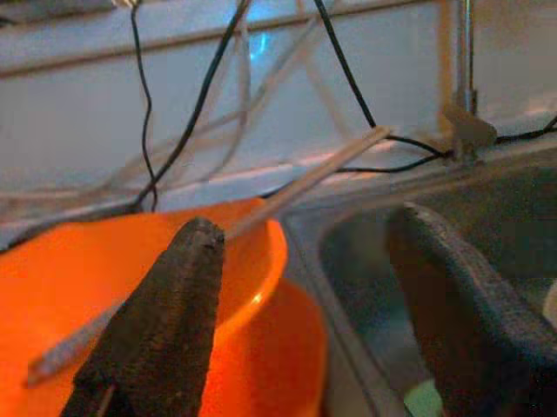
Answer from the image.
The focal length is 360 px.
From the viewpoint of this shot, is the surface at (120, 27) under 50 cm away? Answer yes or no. yes
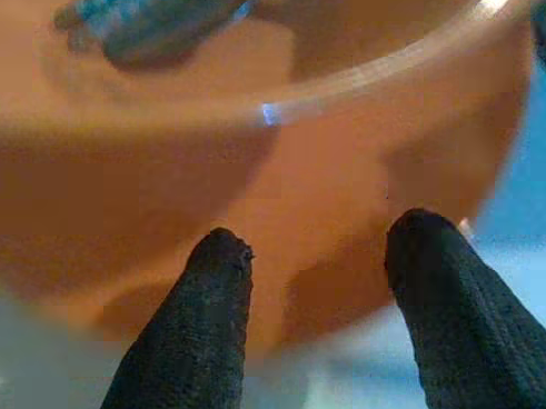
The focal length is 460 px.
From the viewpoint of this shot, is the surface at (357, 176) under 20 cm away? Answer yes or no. yes
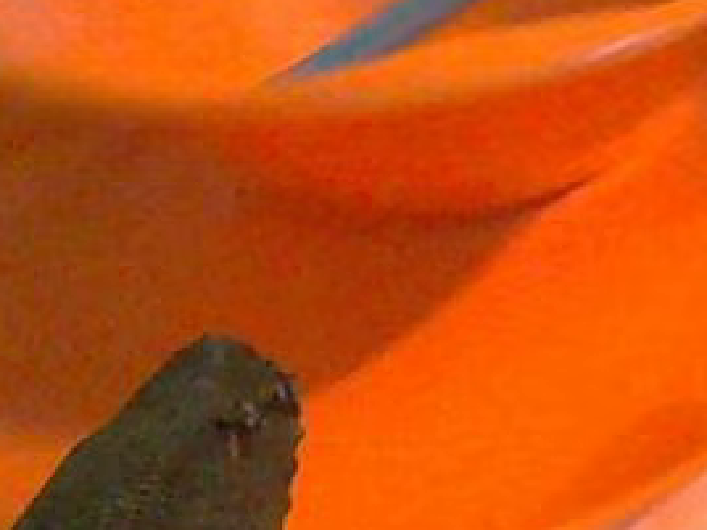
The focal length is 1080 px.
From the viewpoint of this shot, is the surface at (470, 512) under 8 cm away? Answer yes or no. no
